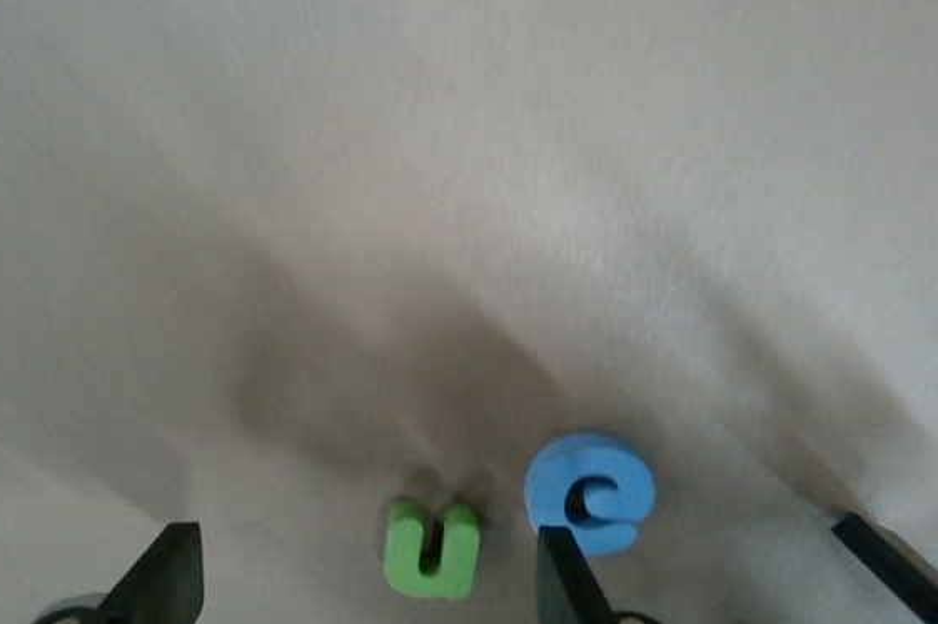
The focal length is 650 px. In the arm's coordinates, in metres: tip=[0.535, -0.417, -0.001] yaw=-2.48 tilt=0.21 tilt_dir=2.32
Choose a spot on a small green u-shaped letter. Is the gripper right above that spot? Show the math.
Small green u-shaped letter: pixel (416, 574)
Spot straight below the gripper: (369, 555)
Offset right in the image ≈ 0.012 m
Offset up in the image ≈ 0.001 m
Image right, in the arm's axes = (cos(yaw), sin(yaw)) = (cos(-2.48), sin(-2.48)) = (-0.789, -0.614)
Image up, in the arm's axes = (-sin(yaw), cos(yaw)) = (0.614, -0.789)
Move = offset right * image right + offset up * image up = 0.012 * (-0.789, -0.614) + 0.001 * (0.614, -0.789) = (-0.009, -0.008) m
Target = tip + move = (0.535, -0.417) + (-0.009, -0.008) = (0.526, -0.425) m
Length of the move = sqrt((-0.009)^2 + (-0.008)^2) = 0.012 m
Lined up (within 0.02 m)? 0.012 < 0.02, so yes
